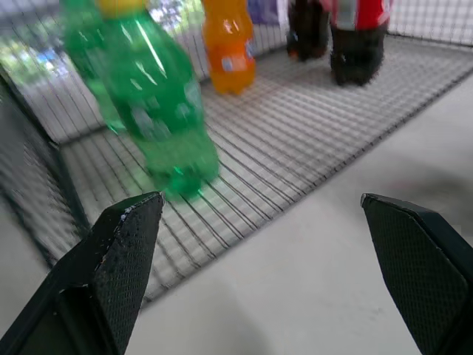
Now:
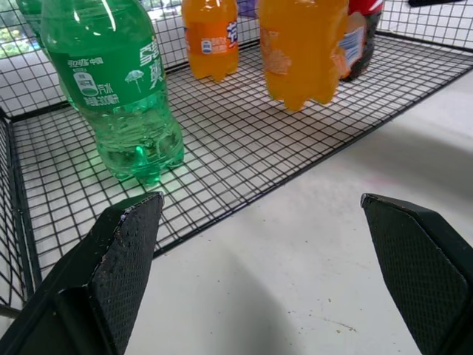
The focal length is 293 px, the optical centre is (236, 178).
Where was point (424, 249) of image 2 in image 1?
on the gripper
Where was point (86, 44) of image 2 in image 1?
[144, 88]
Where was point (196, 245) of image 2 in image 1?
[241, 250]
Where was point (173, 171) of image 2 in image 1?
[210, 184]
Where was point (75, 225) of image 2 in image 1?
hidden
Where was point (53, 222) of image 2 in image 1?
hidden
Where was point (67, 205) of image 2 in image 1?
hidden
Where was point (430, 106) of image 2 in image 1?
[439, 108]
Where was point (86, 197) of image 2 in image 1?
hidden
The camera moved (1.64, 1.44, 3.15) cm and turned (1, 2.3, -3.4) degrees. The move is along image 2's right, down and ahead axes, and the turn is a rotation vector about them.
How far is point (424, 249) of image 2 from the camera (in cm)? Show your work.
In image 1: it moves with the camera, so can't triangulate
Estimated depth: about 6.9 cm
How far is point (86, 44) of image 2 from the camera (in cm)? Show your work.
In image 1: (144, 88)
Lens distortion: small
Without the rotation = (144, 88) rotated by (-1, -2.3, 3.4) degrees = (137, 87)
Parallax in x = 137 - 86 = 51 px
Pixels from centre = 137 - 236 = -99 px
Depth = (focal length * move right - pixels from centre * move ahead) / parallax = (293 * 1.64 - (-99) * 3.15) / 51 = (480.52 - (-311.85)) / 51 = 792.37 / 51 = 15.5 cm
